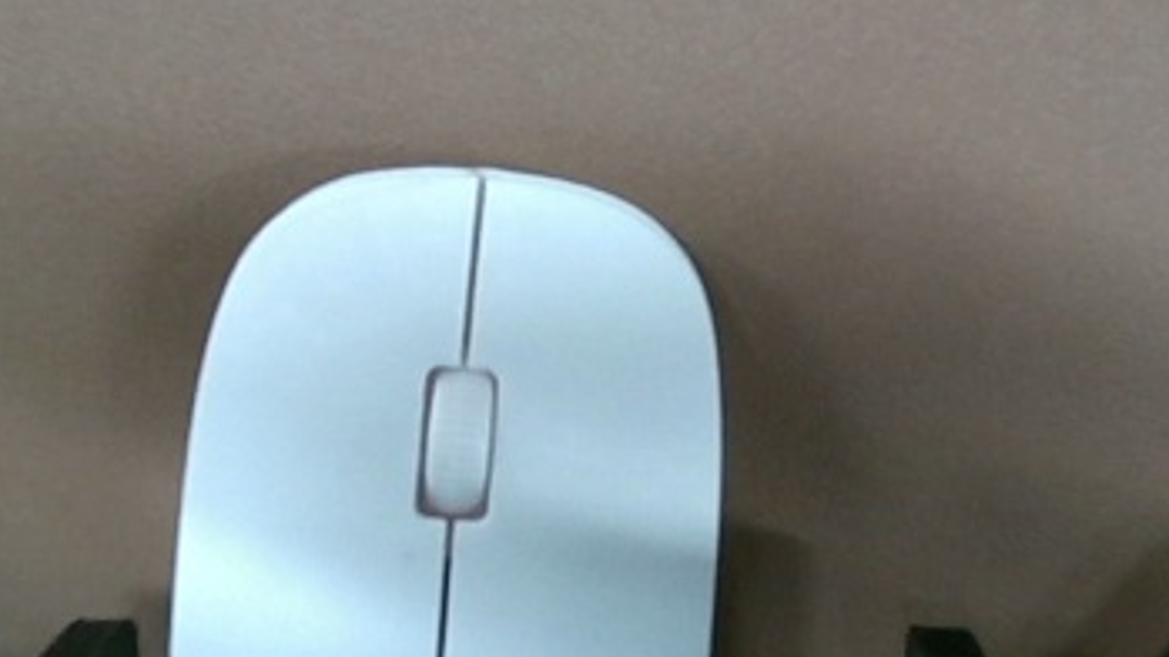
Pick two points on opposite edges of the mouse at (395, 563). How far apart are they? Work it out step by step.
Actual span ≈ 6.0 cm
Endpoints: (174, 554), (716, 577)
Span in the image = √((716 − 174)² + (577 − 554)²) = 542 px
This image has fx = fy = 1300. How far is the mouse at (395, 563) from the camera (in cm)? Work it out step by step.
Distance from the camera = focal length × actual span / span in the image = 1300 × 6.0 / 542 = 14.4 cm
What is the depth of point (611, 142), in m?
0.152
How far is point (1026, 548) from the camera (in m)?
0.160
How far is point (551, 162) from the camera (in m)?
0.152
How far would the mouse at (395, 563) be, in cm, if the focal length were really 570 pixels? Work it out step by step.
Distance from the camera = focal length × actual span / span in the image = 570 × 6.0 / 542 = 6.3 cm
